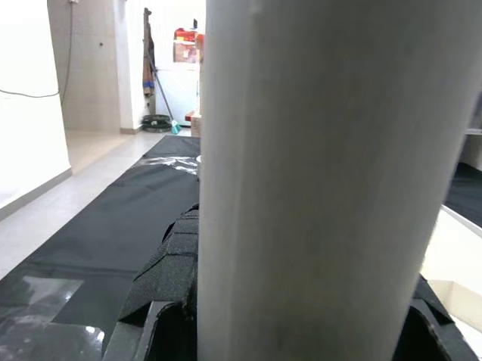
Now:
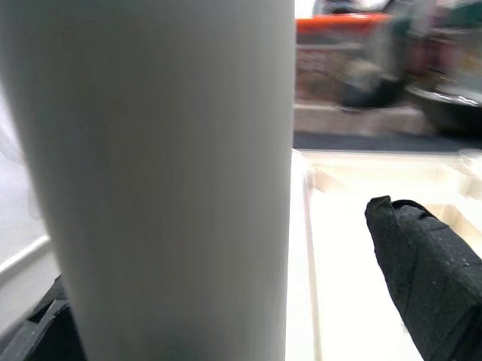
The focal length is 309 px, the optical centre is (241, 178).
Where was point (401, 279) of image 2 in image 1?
on the gripper
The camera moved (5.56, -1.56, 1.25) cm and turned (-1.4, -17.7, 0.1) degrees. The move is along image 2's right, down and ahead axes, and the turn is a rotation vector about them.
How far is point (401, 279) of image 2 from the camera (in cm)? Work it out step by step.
Same point in image 1: it moves with the camera, so can't triangulate
Depth by eye ≈ 7.8 cm
